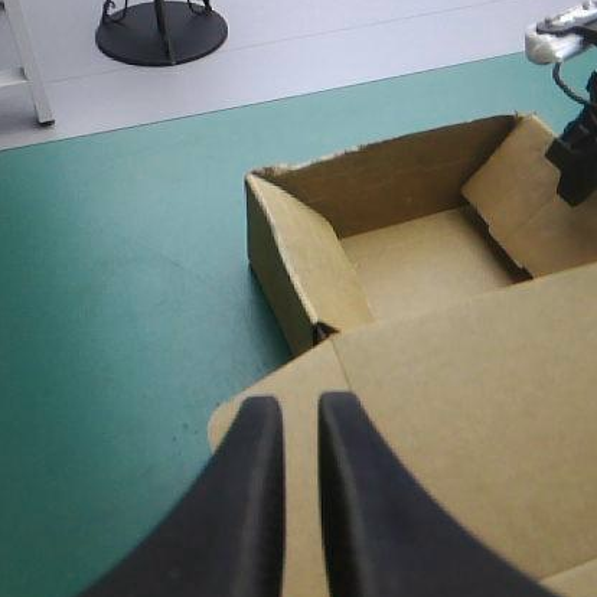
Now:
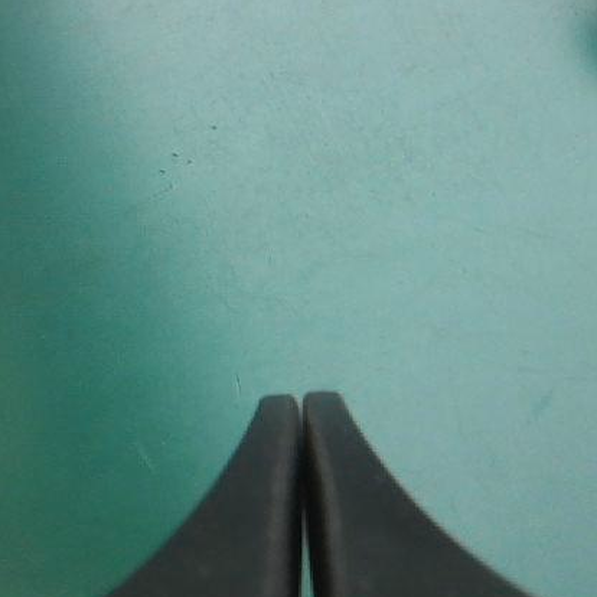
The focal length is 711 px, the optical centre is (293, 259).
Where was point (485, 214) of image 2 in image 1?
hidden
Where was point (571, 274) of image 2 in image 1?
hidden
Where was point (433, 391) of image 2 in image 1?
out of view
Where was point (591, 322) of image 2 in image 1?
hidden
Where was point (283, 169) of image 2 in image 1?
hidden
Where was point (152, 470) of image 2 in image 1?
out of view
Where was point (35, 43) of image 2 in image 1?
[86, 327]
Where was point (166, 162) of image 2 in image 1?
[178, 431]
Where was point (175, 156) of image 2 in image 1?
[185, 426]
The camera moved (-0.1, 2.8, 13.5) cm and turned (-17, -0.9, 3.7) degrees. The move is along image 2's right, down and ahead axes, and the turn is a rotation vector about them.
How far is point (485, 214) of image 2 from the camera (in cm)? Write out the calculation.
Match in image 1: hidden, so can't triangulate
Depth by eye ≈ 38.4 cm
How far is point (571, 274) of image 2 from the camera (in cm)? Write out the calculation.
Match in image 1: hidden, so can't triangulate
Depth by eye ≈ 36.4 cm
